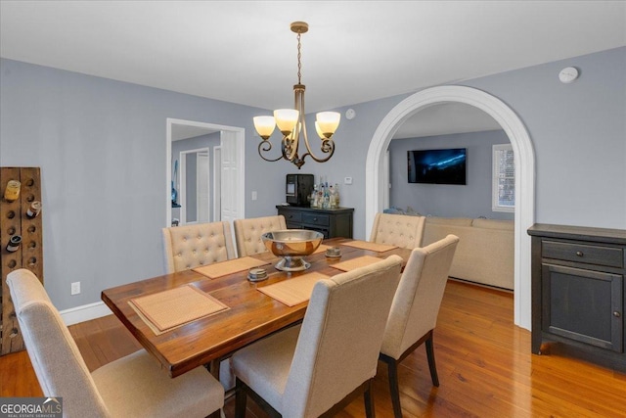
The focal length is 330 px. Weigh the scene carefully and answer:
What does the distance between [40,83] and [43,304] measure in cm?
278

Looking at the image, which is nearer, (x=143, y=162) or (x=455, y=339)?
(x=455, y=339)

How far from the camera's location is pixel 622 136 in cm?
244

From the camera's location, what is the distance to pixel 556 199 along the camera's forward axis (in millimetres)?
2730

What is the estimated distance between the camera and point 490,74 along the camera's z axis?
3029 millimetres

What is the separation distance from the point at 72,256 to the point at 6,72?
5.24ft

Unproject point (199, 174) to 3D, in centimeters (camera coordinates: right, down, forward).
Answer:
(-270, -81, 780)

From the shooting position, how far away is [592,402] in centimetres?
195

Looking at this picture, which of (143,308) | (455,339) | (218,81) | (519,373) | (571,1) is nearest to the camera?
(143,308)

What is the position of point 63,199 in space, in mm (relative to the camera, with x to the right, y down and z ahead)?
(-2228, -87, 2934)

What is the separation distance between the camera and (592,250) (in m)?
2.26

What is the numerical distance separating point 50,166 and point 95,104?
70 centimetres

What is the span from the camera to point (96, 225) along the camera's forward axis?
10.3ft

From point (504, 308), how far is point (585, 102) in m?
1.98

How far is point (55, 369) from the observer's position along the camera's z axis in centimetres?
94

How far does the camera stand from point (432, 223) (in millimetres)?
4180

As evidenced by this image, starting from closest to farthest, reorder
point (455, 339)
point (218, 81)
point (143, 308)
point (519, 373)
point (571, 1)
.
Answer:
point (143, 308) → point (571, 1) → point (519, 373) → point (455, 339) → point (218, 81)

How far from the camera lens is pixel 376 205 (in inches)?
155

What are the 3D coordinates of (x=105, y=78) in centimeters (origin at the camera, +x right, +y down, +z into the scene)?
(-197, -123, 312)

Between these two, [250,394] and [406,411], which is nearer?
[250,394]

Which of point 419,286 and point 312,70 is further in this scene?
point 312,70

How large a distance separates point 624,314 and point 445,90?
2291 millimetres

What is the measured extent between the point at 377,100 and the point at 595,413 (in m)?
3.27
